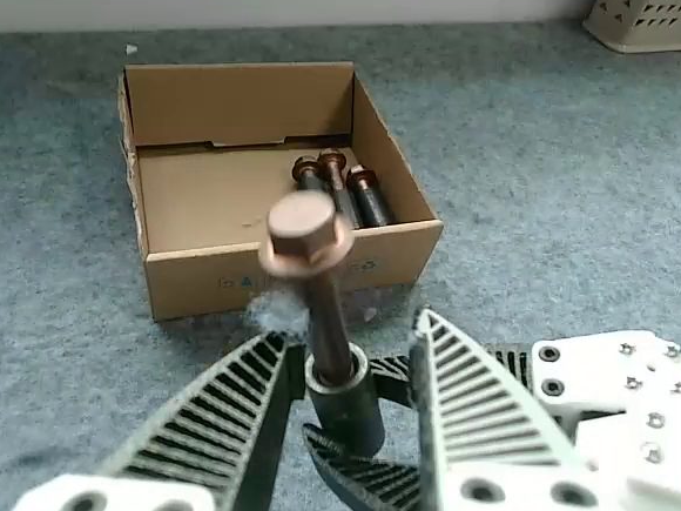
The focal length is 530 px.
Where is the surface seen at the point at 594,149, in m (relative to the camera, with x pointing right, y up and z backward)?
(0.213, 0.089, -0.446)

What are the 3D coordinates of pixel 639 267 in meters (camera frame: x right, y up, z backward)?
(0.202, -0.008, -0.362)

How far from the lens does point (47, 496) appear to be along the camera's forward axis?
7.2 centimetres

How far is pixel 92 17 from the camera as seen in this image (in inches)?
16.92

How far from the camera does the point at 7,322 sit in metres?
0.256

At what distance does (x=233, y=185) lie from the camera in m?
0.341

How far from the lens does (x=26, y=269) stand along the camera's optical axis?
27.7 cm

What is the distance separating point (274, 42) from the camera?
0.467m

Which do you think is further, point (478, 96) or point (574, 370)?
point (478, 96)

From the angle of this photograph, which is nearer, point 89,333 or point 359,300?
point 89,333

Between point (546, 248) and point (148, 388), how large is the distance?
10.31 inches

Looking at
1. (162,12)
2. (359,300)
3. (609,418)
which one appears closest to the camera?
(609,418)

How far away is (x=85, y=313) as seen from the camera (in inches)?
10.49

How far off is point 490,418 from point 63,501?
65mm

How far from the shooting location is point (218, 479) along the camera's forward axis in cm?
8.2

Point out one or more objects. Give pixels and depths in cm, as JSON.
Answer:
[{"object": "bolt", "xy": [307, 241], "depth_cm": 10.0}]

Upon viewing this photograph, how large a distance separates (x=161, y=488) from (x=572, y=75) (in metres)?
0.560

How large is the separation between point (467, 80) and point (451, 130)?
0.088m
